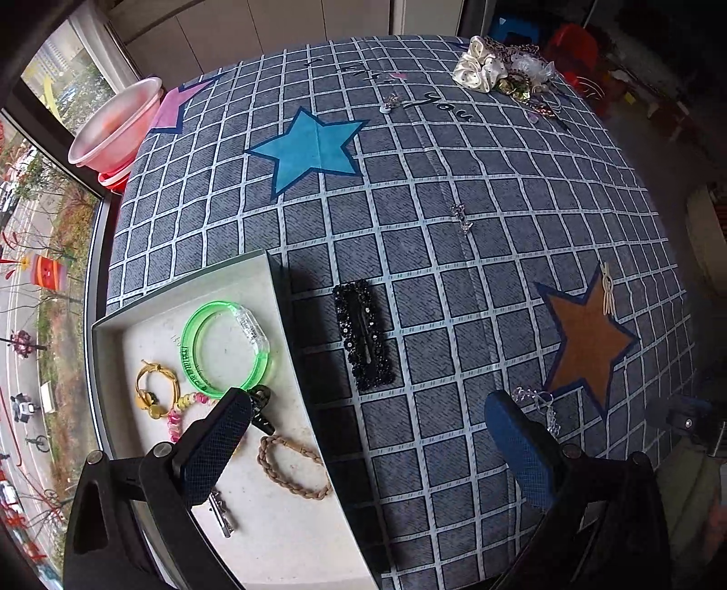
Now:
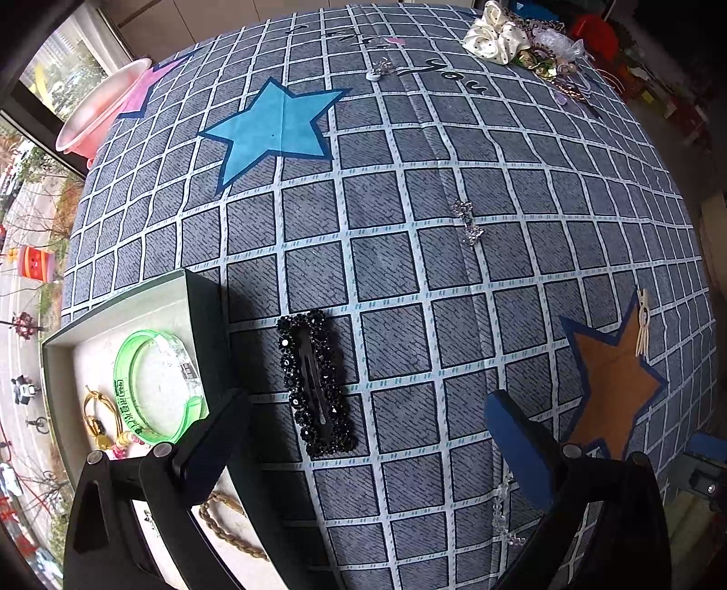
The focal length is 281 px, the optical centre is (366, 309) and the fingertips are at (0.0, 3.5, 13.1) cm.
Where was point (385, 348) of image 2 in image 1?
[411, 305]
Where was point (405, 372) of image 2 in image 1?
[426, 321]
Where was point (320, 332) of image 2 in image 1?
[365, 295]
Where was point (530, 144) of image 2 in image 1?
[507, 159]
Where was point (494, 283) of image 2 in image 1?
[482, 260]
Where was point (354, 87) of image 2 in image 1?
[371, 119]
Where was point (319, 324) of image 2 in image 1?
[363, 290]
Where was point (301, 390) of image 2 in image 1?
[353, 336]
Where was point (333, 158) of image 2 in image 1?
[362, 175]
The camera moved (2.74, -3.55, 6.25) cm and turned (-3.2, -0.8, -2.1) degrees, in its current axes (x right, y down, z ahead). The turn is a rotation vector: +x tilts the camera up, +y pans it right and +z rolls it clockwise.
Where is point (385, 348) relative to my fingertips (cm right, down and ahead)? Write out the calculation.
Same point in image 1: (411, 305)
Lens distortion: small
Without the rotation = (411, 305) rotated by (3.2, 0.8, 2.1) degrees = (416, 291)
Shift in y = 291 - 348 = -57 px
Pixels from centre = 291 - 309 = -18 px
Depth = (focal length * move down - pixels from centre * move ahead) / shift = (281 * (-3.55) - (-18) * 6.25) / (-57) = (-997.55 - (-112.5)) / (-57) = -885.05 / (-57) = 15.5 cm
Right of the camera = (x - centre x) * depth / focal length = (385 - 366) * 15.5 / 281 = 1.0 cm
Down from the camera = (y - centre y) * depth / focal length = (348 - 309) * 15.5 / 281 = 2.2 cm
Offset = (right, down, depth) - fingertips = (1.0, 2.2, 15.5) - (0.0, 3.5, 13.1) = (1.0, -1.3, 2.4) cm
Between the fingers? no
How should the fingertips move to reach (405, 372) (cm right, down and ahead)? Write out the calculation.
Same point in image 1: (426, 321)
Lens distortion: small
Without the rotation = (426, 321) rotated by (3.2, 0.8, 2.1) degrees = (430, 308)
Shift in y = 308 - 372 = -64 px
Pixels from centre = 308 - 309 = -1 px
Depth = (focal length * move down - pixels from centre * move ahead) / shift = (281 * (-3.55) - (-1) * 6.25) / (-64) = (-997.55 - (-6.25)) / (-64) = -991.3 / (-64) = 15.5 cm
Right of the camera = (x - centre x) * depth / focal length = (405 - 366) * 15.5 / 281 = 2.2 cm
Down from the camera = (y - centre y) * depth / focal length = (372 - 309) * 15.5 / 281 = 3.5 cm
Offset = (right, down, depth) - fingertips = (2.2, 3.5, 15.5) - (0.0, 3.5, 13.1) = (2.2, 0.0, 2.4) cm
Between the fingers? no
